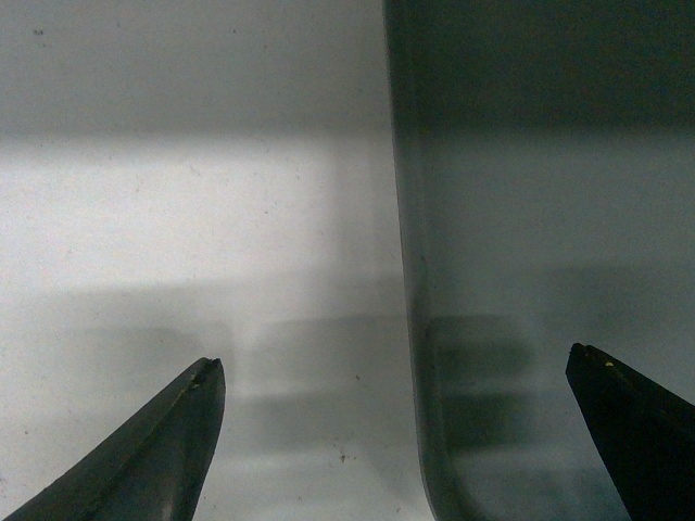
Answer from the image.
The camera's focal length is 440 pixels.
Input: How far away from the viewer does point (367, 503) sit, in millimetres? Answer in JSON.
Output: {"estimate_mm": 110}
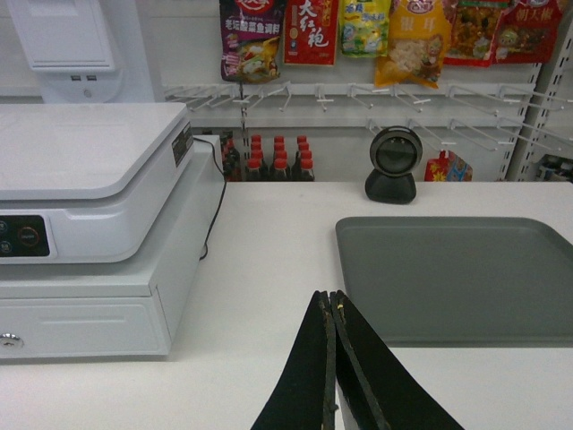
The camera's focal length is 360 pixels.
Input: How far away from the viewer does point (302, 105) sit, in millimetres? Answer in JSON.
Output: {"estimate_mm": 1105}
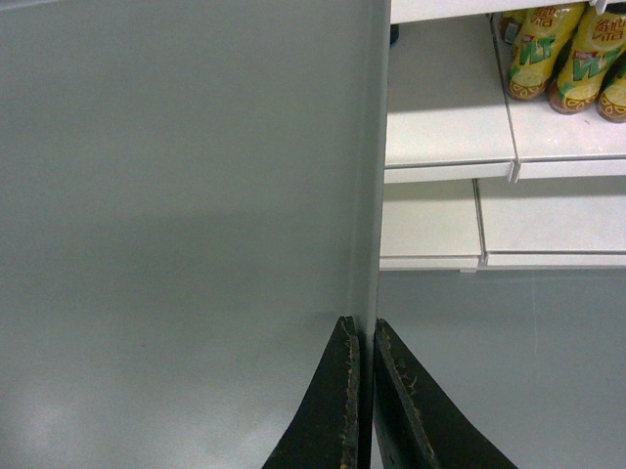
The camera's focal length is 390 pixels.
Input: How far away from the viewer does point (86, 50) sit, in millimetres? Answer in JSON.
Output: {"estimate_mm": 173}
